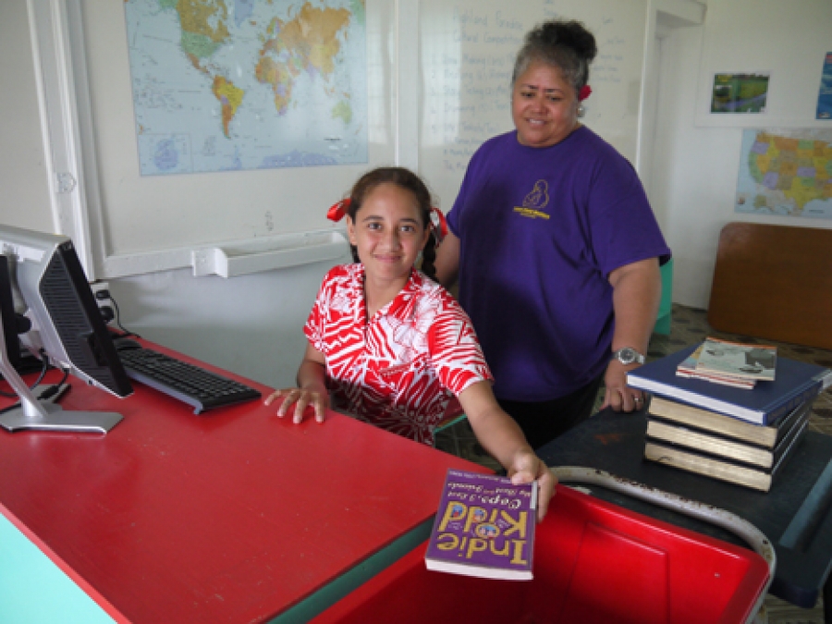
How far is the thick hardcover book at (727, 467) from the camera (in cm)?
111.7
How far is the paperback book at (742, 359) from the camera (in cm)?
119.0
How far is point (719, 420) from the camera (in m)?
1.097
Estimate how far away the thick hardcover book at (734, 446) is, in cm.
111.1
